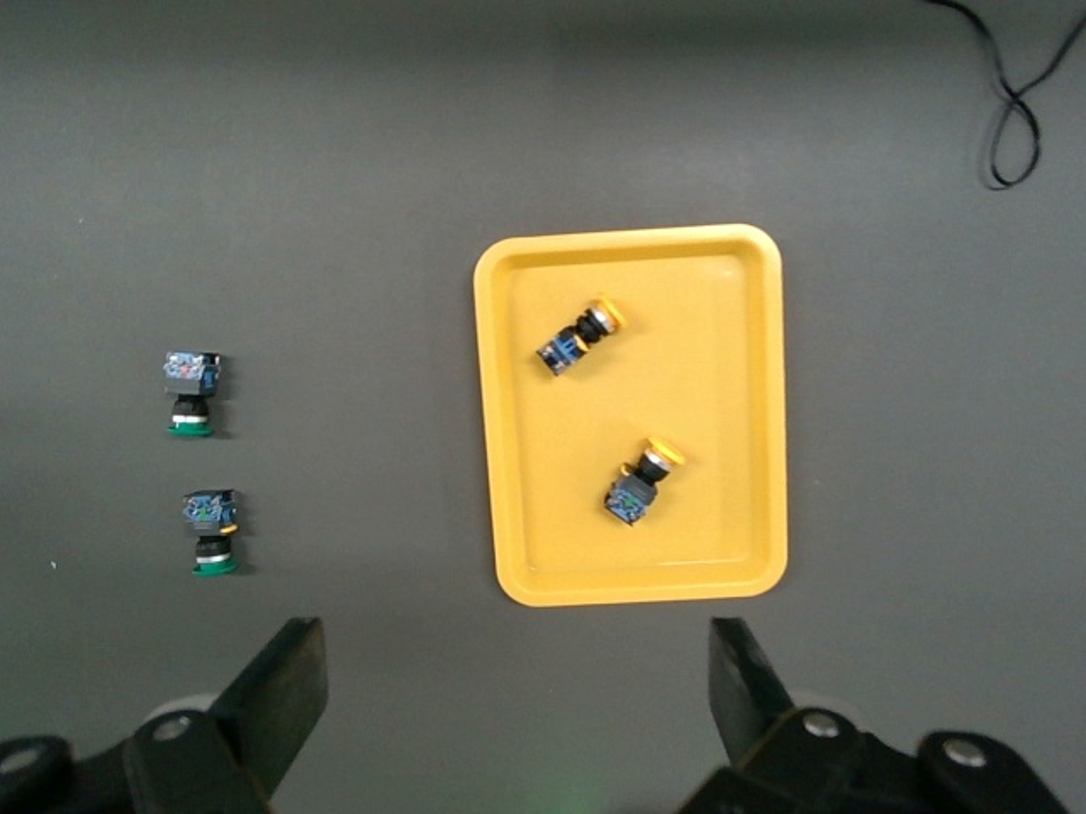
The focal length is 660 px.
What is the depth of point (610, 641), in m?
0.640
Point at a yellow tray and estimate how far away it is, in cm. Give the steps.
Pixel: (691, 373)
Edge pixels: (625, 230), (645, 599)
Apparent size = sqrt((645 - 625)^2 + (599 - 230)^2) = 370 px
Real size: about 33.2 cm
Depth = focal length * real size / apparent size = 660 * 33.2 / 370 = 59.2 cm
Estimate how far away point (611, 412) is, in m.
0.610
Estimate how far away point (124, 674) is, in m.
0.667
